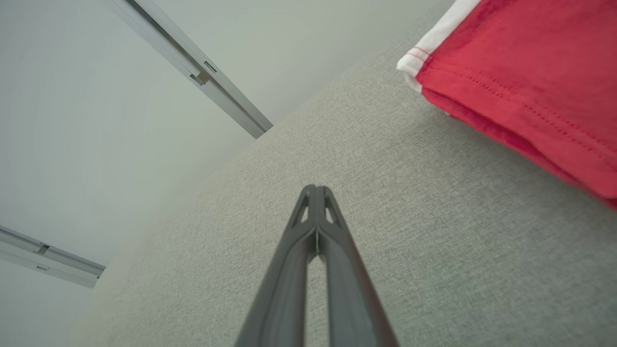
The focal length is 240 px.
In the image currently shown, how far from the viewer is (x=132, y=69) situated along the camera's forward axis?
601 mm

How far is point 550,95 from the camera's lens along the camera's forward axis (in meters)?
0.10

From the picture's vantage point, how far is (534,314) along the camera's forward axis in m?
0.10

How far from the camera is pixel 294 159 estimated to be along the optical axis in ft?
0.95

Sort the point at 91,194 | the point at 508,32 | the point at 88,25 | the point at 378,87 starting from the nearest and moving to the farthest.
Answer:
the point at 508,32 → the point at 378,87 → the point at 88,25 → the point at 91,194

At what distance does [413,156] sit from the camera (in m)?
0.19

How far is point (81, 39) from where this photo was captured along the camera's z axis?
54.7cm

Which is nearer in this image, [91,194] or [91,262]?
[91,194]

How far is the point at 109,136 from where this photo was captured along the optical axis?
692 millimetres

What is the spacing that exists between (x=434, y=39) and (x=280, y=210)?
0.19 meters

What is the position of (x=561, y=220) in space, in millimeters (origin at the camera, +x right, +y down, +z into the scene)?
(128, 25, 114)

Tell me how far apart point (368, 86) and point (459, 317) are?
0.25 metres

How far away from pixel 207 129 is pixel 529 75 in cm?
74.1

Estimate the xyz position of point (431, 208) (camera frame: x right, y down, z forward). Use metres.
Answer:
(0.081, 0.025, 0.156)

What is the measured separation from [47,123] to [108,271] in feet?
1.58

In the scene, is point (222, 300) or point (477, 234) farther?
point (222, 300)

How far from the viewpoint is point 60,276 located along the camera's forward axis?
0.88m

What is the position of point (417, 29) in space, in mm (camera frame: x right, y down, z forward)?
(150, -194, 320)

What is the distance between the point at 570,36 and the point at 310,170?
20.4 centimetres

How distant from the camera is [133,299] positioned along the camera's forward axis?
1.118 ft

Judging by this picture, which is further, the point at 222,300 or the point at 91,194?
the point at 91,194

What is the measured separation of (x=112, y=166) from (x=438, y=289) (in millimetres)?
940

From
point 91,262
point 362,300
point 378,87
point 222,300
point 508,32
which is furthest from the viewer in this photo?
point 91,262
